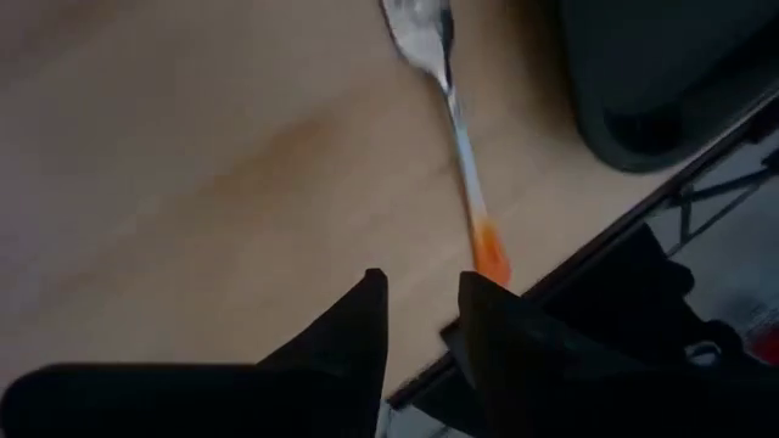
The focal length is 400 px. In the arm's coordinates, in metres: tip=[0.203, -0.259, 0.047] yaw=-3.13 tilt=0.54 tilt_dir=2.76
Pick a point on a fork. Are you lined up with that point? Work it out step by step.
Fork: pixel (465, 158)
Going straight down, the gripper lands at: (341, 198)
Gap right in the image ≈ 0.055 m
Gap up in the image ≈ 0.008 m
Image right, in the arm's axes = (cos(yaw), sin(yaw)) = (cos(-3.13), sin(-3.13)) = (-1.000, -0.012)
Image up, in the arm's axes = (-sin(yaw), cos(yaw)) = (0.012, -1.000)
Move = gap right × image right + gap up × image up = 0.055 × (-1.000, -0.012) + 0.008 × (0.012, -1.000) = (-0.055, -0.009) m
Target = tip + move = (0.203, -0.259) + (-0.055, -0.009) = (0.148, -0.268) m
Length of the move = √((-0.055)² + (-0.009)²) = 0.056 m
Lined up (within 0.02 m)? 0.056 ≥ 0.02, so no
